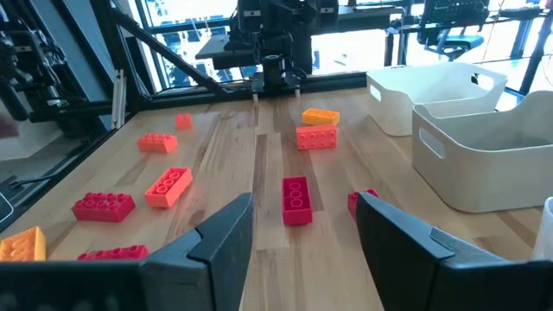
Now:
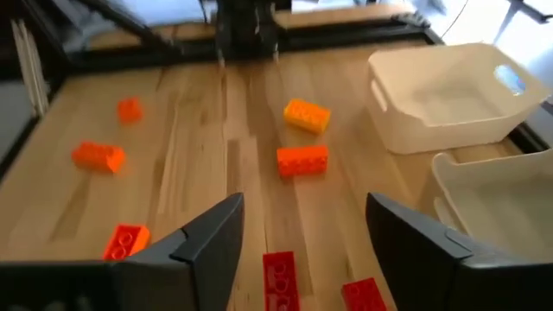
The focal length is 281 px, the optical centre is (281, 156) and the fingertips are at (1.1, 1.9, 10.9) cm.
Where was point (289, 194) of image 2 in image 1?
[304, 158]
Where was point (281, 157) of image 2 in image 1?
[299, 131]
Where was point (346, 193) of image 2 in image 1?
[353, 157]
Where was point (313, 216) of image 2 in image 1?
[324, 168]
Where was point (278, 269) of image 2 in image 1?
[294, 186]
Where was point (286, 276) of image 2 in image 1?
[300, 190]
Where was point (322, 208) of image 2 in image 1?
[332, 164]
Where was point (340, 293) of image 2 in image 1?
[346, 207]
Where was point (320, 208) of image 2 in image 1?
[330, 164]
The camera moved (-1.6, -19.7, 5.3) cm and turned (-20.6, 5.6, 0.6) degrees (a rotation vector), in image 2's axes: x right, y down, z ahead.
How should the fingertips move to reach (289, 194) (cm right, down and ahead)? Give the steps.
Same point in image 1: (304, 158)
Lens distortion: small
Without the rotation = (304, 158) rotated by (20.6, -5.6, -0.6) degrees = (276, 53)
Shift in y = 53 - 194 = -141 px
Pixels from centre = 53 - 156 = -103 px
Depth = (focal length * move down - pixels from centre * move ahead) / shift = (281 * (-19.7) - (-103) * 5.3) / (-141) = (-5535.7 - (-545.9)) / (-141) = -4989.8 / (-141) = 35.4 cm
Right of the camera = (x - centre x) * depth / focal length = (289 - 281) * 35.4 / 281 = 1.0 cm
Down from the camera = (y - centre y) * depth / focal length = (194 - 156) * 35.4 / 281 = 4.8 cm
Offset = (right, down, depth) - fingertips = (1.0, 4.8, 35.4) - (1.1, 1.9, 10.9) = (-0.1, 2.9, 24.5) cm
Between the fingers? no
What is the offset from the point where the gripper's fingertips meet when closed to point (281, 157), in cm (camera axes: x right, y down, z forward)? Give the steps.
Same point in image 1: (299, 131)
Lens distortion: small
Without the rotation = (299, 131) rotated by (20.6, -5.6, -0.6) degrees = (271, 21)
Shift in y = 21 - 157 = -136 px
Pixels from centre = 21 - 156 = -135 px
Depth = (focal length * move down - pixels from centre * move ahead) / shift = (281 * (-19.7) - (-135) * 5.3) / (-136) = (-5535.7 - (-715.5)) / (-136) = -4820.2 / (-136) = 35.4 cm
Right of the camera = (x - centre x) * depth / focal length = (281 - 281) * 35.4 / 281 = 0.0 cm
Down from the camera = (y - centre y) * depth / focal length = (157 - 156) * 35.4 / 281 = 0.1 cm
Offset = (right, down, depth) - fingertips = (0.0, 0.1, 35.4) - (1.1, 1.9, 10.9) = (-1.1, -1.8, 24.5) cm
Between the fingers? no
